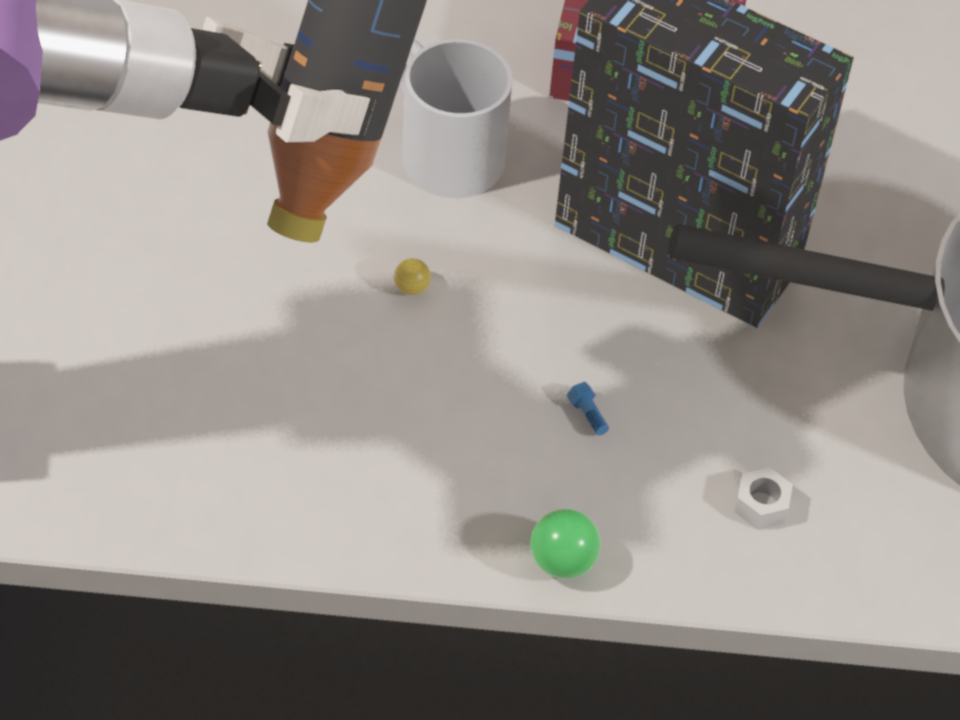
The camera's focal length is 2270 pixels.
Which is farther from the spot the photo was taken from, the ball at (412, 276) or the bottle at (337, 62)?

The ball.

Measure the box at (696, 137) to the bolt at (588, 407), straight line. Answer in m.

About 0.19 m.

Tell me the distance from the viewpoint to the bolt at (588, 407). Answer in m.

About 1.46 m.

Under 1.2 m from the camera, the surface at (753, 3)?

No.

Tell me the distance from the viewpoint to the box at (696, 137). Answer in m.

About 1.42 m.

